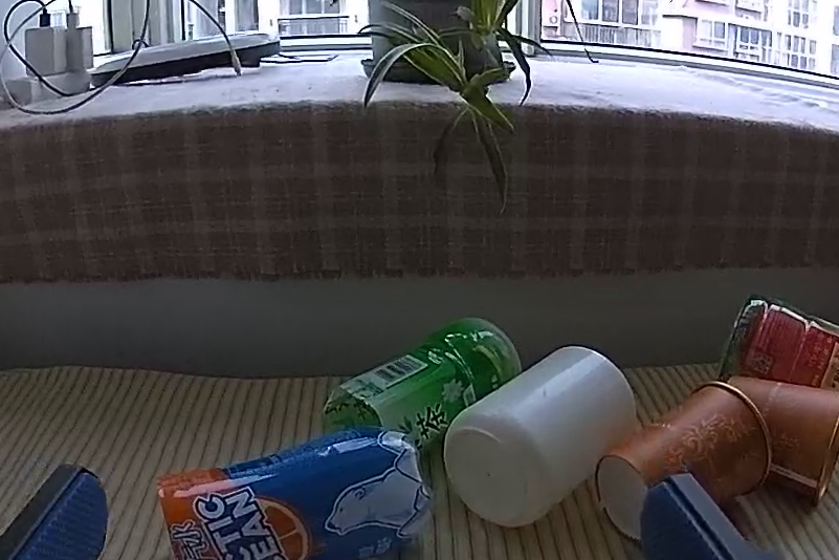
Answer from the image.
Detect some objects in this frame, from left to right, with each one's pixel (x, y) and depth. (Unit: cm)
white power adapter: [45, 50], 59.3 cm
white power adapter: [79, 51], 62.7 cm
green plastic bottle: [418, 393], 36.1 cm
white plastic container: [514, 453], 30.3 cm
brown paper cup: [716, 435], 30.3 cm

